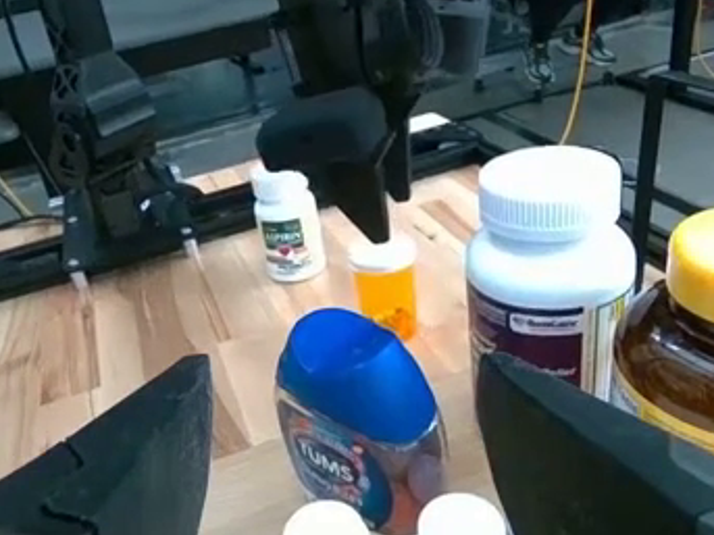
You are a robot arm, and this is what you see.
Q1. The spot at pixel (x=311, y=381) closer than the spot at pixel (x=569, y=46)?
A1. yes

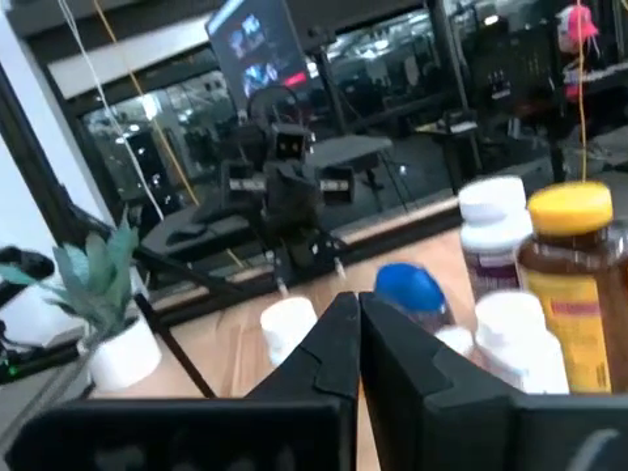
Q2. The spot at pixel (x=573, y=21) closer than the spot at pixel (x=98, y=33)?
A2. yes

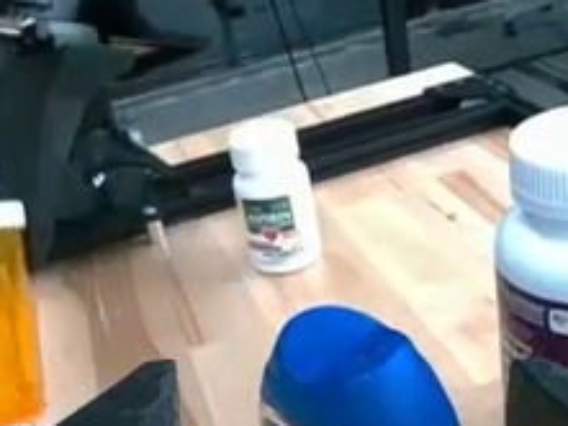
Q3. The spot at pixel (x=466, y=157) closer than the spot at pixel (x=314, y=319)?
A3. no

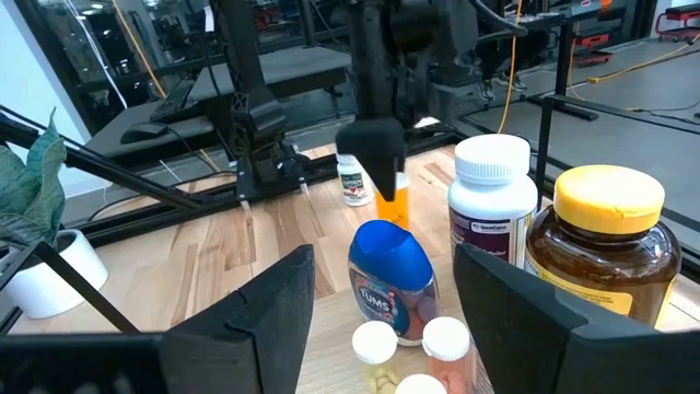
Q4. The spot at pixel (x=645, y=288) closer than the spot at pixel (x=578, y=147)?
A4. yes

